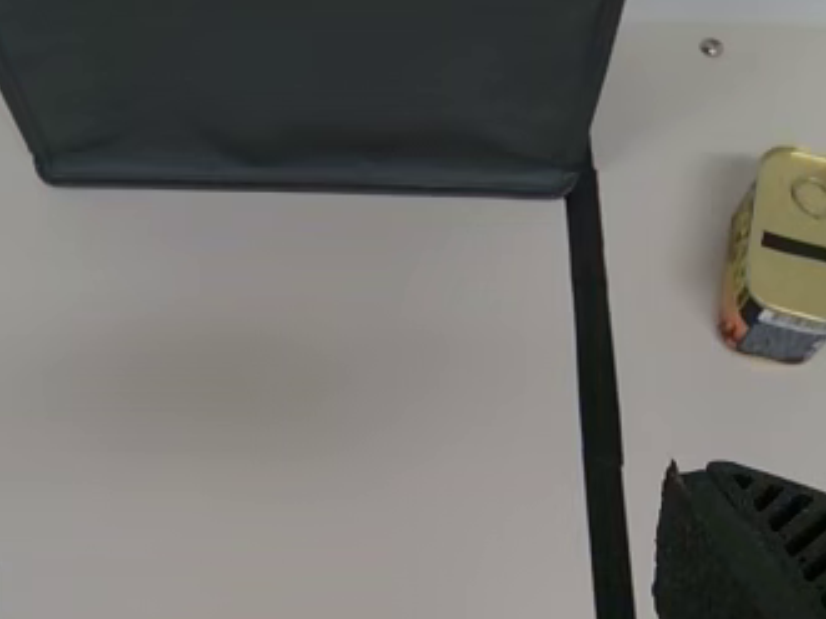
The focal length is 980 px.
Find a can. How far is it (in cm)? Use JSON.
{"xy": [799, 230], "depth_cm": 47.5}
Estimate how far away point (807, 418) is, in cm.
48.6
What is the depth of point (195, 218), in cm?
52.7
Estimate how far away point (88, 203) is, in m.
0.530
